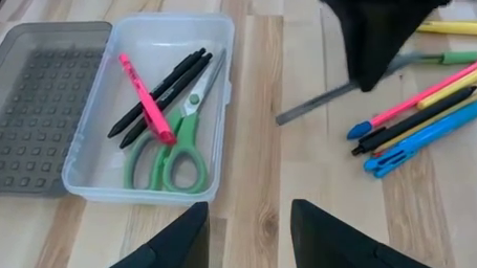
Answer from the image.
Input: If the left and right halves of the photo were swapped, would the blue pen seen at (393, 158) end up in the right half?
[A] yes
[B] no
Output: B
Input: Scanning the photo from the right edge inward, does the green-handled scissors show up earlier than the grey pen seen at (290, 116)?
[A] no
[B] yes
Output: A
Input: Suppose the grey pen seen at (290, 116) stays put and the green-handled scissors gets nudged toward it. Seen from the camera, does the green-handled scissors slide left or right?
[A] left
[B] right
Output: B
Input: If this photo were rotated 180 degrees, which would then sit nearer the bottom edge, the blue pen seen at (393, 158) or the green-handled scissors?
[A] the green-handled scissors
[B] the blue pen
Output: A
